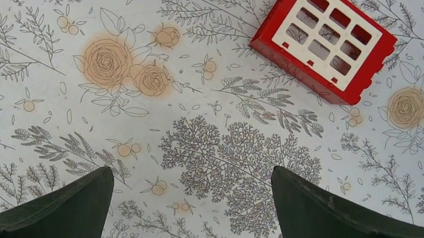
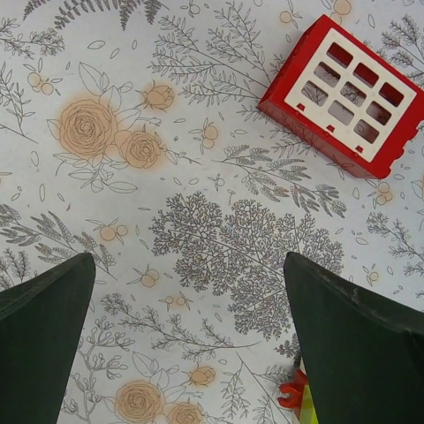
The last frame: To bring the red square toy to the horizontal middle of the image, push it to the left.
